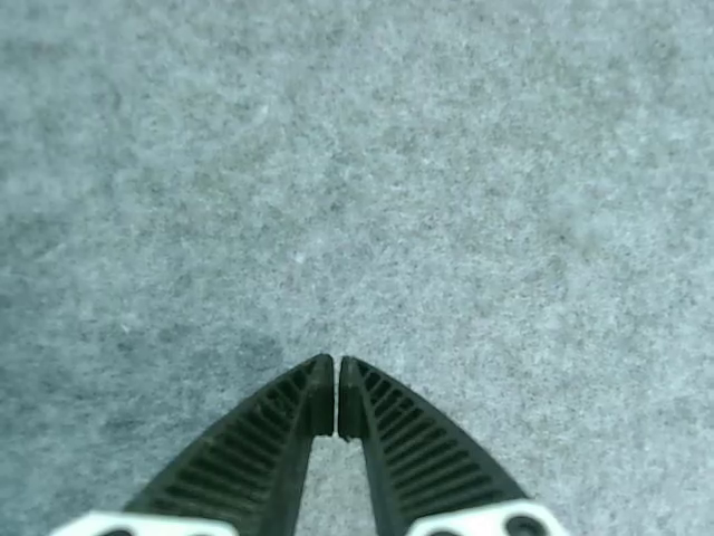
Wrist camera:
[INFO] estimated 3D distance, the point at <493, 60> to the point at <415, 238> (centimeters): 7.7
[INFO] 3D dist the point at <520, 127> to the point at <59, 319> (centimeters): 16.3
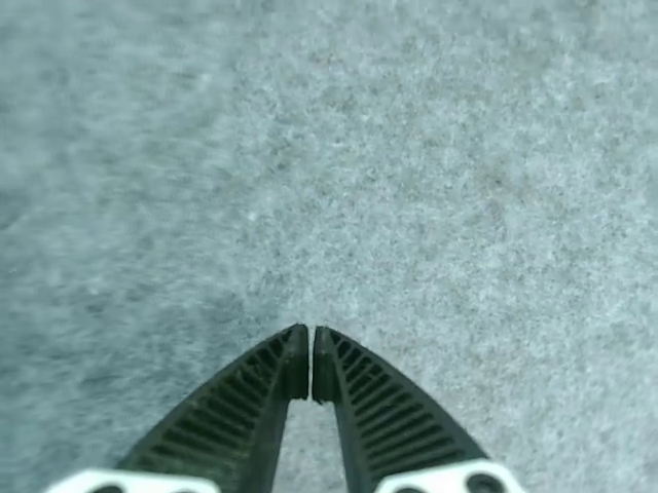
[INFO] estimated 3D distance, the point at <228, 379> to the point at <37, 255> (centimeters): 9.8
[INFO] 3D dist the point at <250, 217> to the point at <293, 296> (centimeters): 3.4
